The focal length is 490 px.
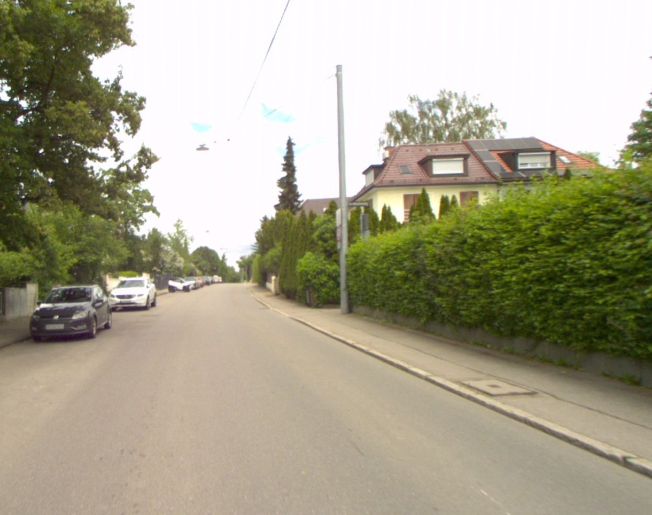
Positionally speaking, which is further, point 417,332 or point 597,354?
point 417,332

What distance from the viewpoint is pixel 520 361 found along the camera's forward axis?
936 cm

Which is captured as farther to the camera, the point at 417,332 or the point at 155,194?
the point at 155,194

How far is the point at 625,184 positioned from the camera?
7.86 m

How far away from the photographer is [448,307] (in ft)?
37.1

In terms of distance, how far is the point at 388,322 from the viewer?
49.7ft

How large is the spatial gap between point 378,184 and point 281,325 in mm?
21940

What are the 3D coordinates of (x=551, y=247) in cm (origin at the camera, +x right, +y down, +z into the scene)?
(305, -12, 841)

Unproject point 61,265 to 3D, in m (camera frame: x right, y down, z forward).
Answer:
(-13.22, 0.32, 21.88)

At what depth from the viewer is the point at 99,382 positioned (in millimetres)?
7120

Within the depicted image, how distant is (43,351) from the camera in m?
10.1

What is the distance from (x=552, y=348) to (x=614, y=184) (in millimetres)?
2468

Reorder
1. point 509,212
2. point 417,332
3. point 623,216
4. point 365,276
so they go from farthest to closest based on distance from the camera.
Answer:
1. point 365,276
2. point 417,332
3. point 509,212
4. point 623,216

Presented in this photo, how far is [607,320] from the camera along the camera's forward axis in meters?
7.39

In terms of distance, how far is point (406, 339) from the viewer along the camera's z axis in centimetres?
1258

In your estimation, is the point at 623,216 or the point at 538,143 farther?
the point at 538,143

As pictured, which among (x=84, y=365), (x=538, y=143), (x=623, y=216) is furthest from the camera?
(x=538, y=143)

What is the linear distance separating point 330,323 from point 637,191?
33.7ft

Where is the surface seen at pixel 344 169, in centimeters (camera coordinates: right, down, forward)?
(37, -318, 1868)

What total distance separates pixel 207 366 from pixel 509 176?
111 feet

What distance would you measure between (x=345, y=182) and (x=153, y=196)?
3070cm

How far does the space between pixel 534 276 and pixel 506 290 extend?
853 millimetres

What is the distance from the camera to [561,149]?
43.0m
